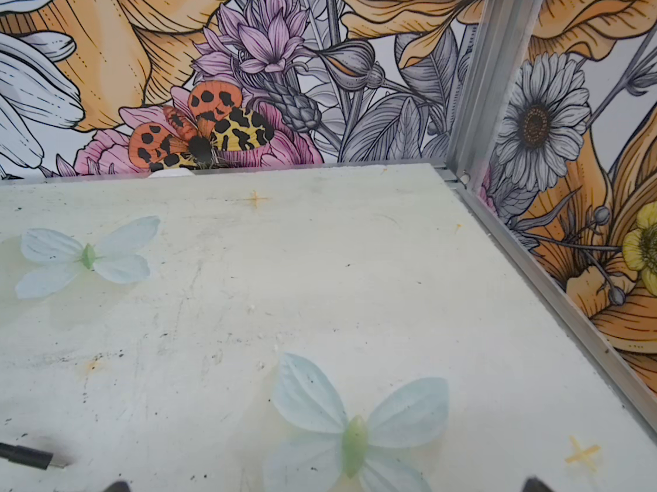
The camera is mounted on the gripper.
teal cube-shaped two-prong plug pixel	can't see any teal cube-shaped two-prong plug
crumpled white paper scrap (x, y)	crumpled white paper scrap not found
black connector pixel	(24, 456)
